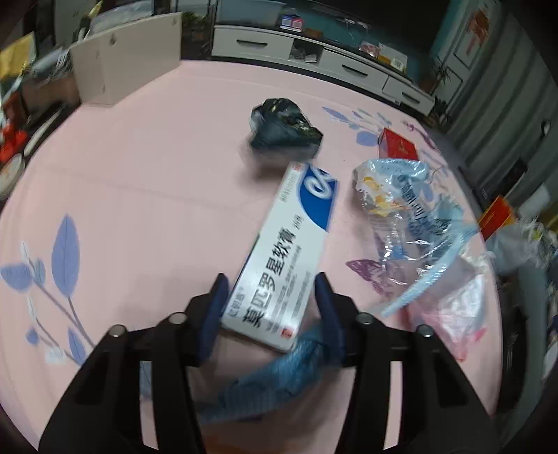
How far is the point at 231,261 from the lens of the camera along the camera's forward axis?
136 mm

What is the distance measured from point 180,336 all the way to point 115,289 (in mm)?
78

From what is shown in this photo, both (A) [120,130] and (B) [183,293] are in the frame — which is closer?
(B) [183,293]

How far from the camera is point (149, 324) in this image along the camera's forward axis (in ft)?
0.34

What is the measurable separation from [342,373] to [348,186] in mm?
161

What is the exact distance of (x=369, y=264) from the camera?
0.507 feet

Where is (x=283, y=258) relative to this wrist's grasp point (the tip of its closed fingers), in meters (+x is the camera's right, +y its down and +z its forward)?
(0.008, -0.015, -0.005)

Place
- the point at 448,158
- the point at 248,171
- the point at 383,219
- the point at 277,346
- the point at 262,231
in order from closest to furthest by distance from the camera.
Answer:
the point at 277,346 → the point at 262,231 → the point at 383,219 → the point at 248,171 → the point at 448,158

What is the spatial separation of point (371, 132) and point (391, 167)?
13.7 centimetres

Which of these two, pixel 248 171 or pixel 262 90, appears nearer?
pixel 248 171

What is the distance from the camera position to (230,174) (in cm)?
17.4

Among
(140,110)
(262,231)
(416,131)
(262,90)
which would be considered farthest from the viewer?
(416,131)

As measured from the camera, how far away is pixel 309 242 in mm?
138

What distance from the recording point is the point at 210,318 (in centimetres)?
8.2

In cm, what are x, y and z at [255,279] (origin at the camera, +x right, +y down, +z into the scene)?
(-0.8, 3.0, 11.4)

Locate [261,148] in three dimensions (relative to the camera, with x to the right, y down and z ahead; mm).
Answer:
(-7, -53, 142)

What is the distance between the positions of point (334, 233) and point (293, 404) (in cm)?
12.8

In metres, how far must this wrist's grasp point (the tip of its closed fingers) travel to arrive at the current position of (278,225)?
0.04

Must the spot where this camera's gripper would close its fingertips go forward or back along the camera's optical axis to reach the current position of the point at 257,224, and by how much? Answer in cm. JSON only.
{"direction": "forward", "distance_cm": 2.4}

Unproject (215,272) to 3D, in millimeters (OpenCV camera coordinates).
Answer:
(-35, 30, 130)

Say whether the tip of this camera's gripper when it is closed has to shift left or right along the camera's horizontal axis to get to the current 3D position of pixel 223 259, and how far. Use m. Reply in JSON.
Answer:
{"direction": "left", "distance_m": 0.031}

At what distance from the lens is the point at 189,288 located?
0.398 ft

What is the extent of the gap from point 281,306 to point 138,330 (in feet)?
0.24

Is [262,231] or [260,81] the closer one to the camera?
[262,231]

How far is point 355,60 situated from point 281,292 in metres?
1.85

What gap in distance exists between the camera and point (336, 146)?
0.23 metres

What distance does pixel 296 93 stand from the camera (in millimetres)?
288
